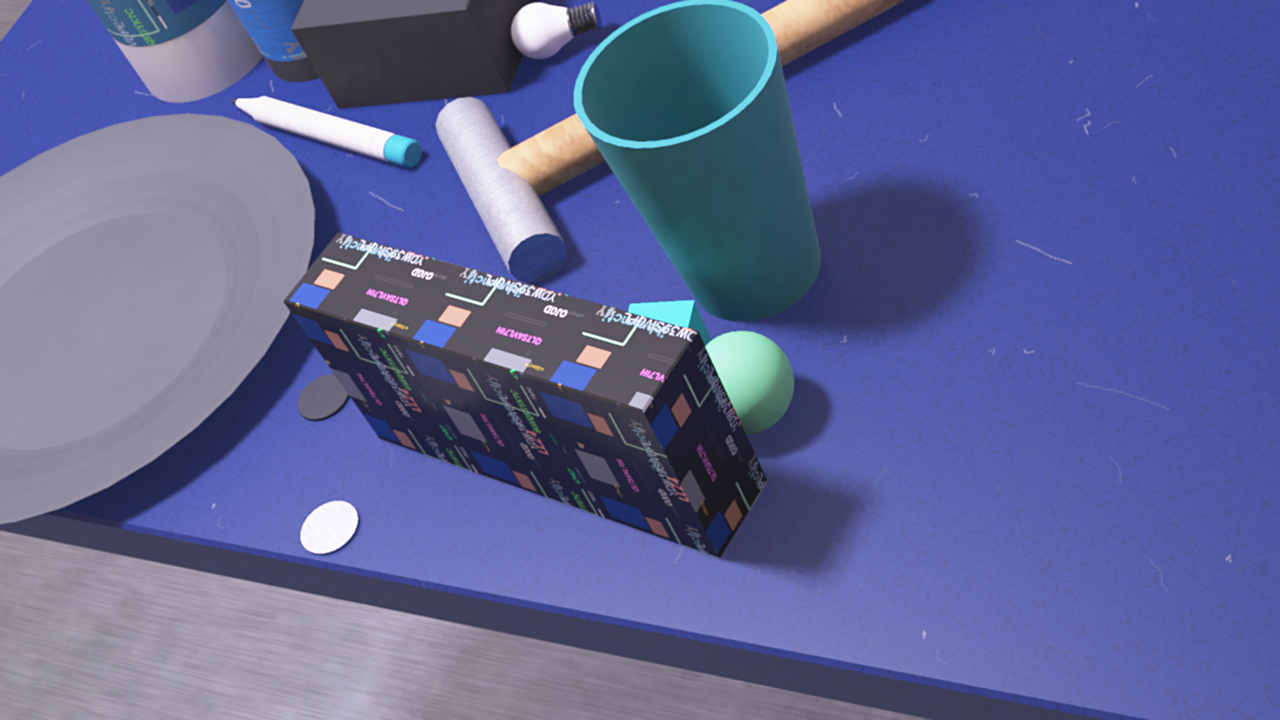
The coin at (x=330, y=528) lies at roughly 76.4 cm from the camera.
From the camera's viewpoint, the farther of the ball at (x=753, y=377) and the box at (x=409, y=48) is the box.
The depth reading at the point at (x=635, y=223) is 82.4 cm.
